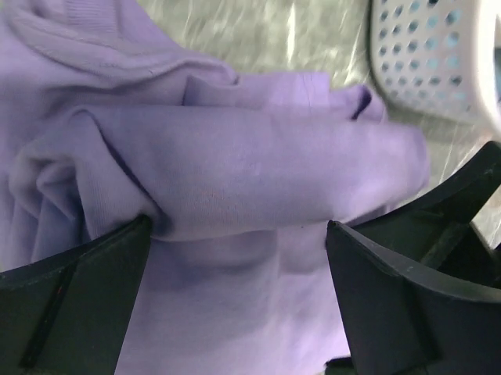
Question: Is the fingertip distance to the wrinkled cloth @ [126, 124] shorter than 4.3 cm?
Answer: No

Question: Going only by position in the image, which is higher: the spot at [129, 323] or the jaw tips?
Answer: The jaw tips

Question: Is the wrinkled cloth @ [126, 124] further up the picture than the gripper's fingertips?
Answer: Yes

